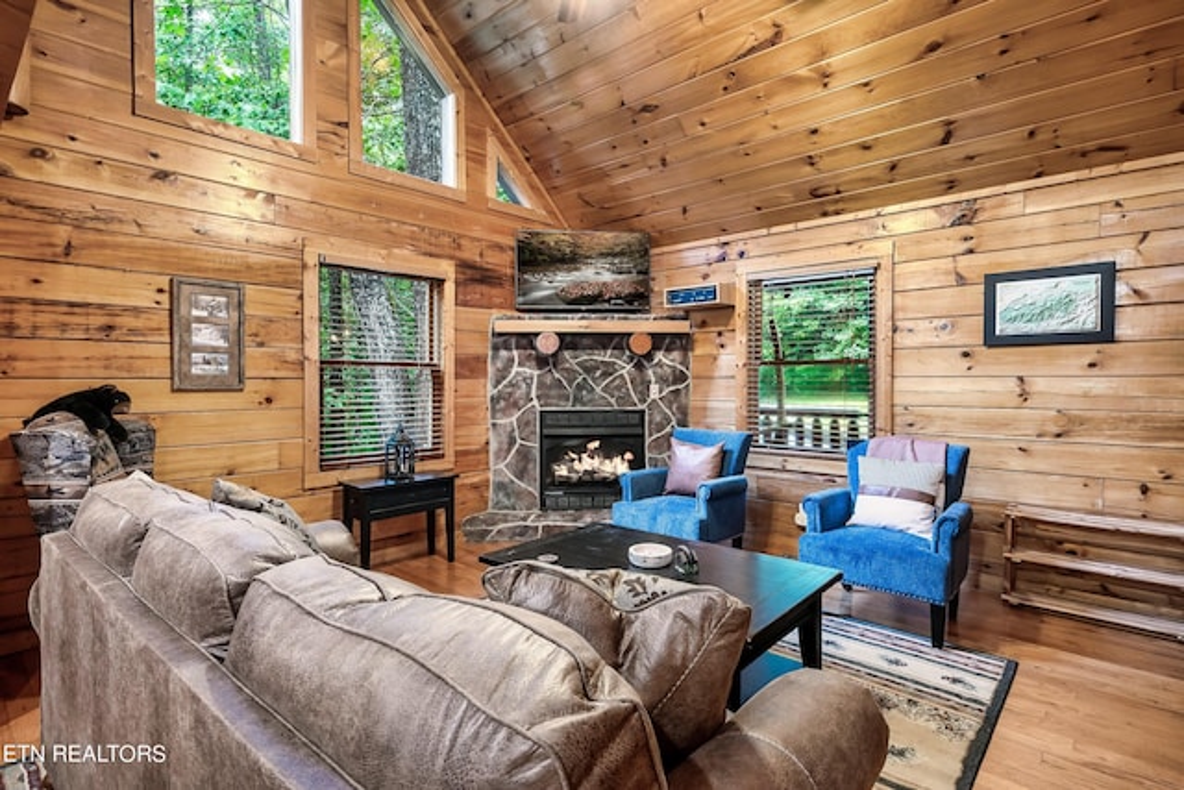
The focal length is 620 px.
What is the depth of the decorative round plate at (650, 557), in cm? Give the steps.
Endpoints: (627, 555), (673, 555)
True span ≈ 18.9 cm
Apparent span = 673 - 627 = 46 px
Distance from the camera = focal length * true span / apparent span = 620 * 18.9 / 46 = 254.7 cm
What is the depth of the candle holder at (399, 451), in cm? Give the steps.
Endpoints: (399, 422), (399, 480)
True span ≈ 39.2 cm
Apparent span = 480 - 422 = 58 px
Distance from the camera = focal length * true span / apparent span = 620 * 39.2 / 58 = 419.0 cm
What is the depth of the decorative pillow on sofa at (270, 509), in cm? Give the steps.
Endpoints: (211, 492), (314, 539)
True span ≈ 37.4 cm
Apparent span = sqrt((314 - 211)^2 + (539 - 492)^2) = 113 px
Distance from the camera = focal length * true span / apparent span = 620 * 37.4 / 113 = 205.2 cm
